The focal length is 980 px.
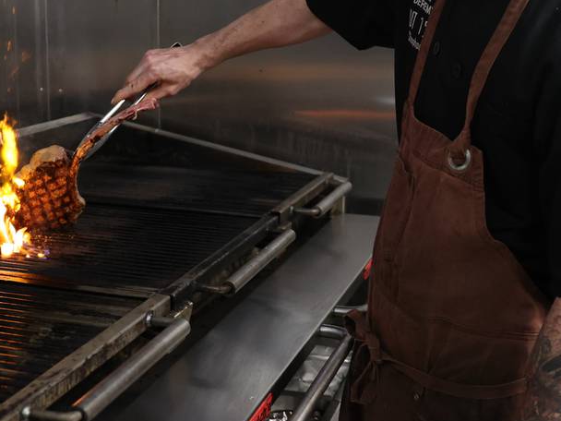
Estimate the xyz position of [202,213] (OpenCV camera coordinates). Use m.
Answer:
(-0.14, 0.01, 1.83)

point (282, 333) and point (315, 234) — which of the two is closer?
point (282, 333)

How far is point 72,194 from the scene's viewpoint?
5.74 feet

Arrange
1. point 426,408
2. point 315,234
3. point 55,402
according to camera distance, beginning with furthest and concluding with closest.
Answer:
point 315,234, point 426,408, point 55,402

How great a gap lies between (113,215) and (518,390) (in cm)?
83

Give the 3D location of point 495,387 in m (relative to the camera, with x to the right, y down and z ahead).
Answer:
(0.29, 0.24, 1.29)

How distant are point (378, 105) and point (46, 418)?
143cm

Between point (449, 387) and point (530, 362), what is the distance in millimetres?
114

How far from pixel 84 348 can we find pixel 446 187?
0.49m

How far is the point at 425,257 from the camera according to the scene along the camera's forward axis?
4.28 ft

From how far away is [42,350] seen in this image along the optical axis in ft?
3.88

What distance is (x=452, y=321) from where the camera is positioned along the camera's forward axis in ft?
4.24

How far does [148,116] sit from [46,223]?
0.80 metres

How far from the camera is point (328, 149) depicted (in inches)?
93.0

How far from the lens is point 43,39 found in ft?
8.02

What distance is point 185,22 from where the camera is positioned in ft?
7.85

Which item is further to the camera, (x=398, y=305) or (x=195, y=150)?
(x=195, y=150)

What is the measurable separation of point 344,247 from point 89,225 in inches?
19.5

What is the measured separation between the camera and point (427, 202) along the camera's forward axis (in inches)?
50.9

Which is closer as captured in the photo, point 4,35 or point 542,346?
point 542,346

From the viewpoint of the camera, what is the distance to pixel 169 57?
5.46 feet

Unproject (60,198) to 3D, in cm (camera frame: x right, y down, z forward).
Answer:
(-37, -2, 171)

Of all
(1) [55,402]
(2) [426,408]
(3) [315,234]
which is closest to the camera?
(1) [55,402]
